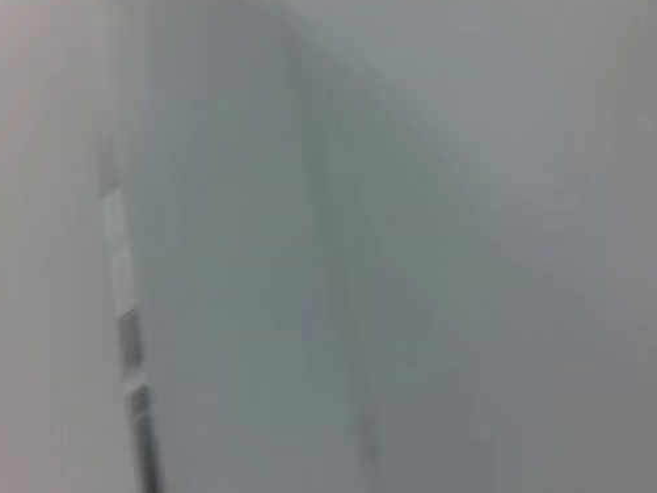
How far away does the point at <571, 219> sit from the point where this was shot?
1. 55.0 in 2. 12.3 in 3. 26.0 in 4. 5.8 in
3
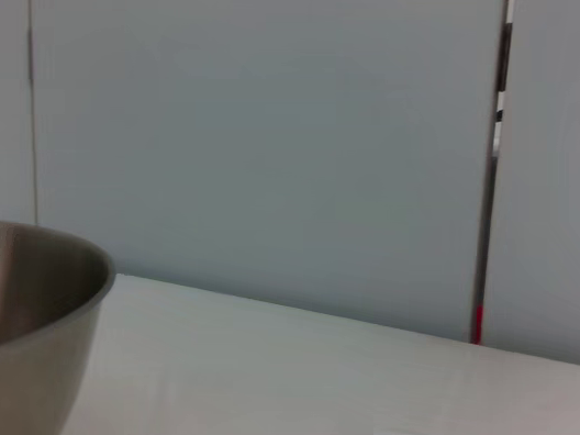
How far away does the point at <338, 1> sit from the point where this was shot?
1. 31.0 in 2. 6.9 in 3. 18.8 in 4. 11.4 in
3
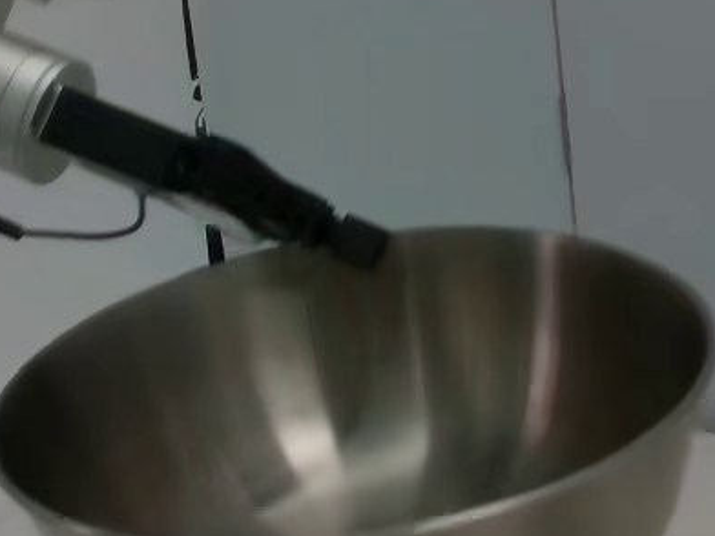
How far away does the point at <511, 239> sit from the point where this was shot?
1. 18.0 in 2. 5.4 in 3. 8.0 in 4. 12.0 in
1
